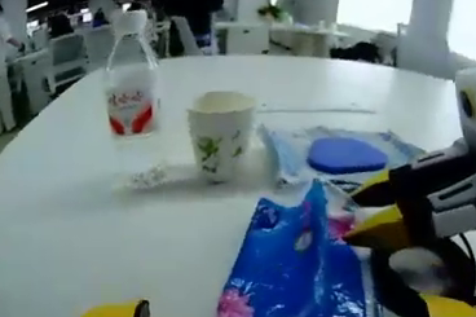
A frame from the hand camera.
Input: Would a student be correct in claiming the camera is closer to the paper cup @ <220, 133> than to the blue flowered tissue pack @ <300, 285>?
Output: no
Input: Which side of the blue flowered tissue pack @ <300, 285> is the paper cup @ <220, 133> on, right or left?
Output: left
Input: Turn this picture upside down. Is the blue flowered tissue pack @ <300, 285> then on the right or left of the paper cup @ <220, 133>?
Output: left
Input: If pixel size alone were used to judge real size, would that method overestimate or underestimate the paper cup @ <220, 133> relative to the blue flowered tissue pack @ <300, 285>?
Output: underestimate
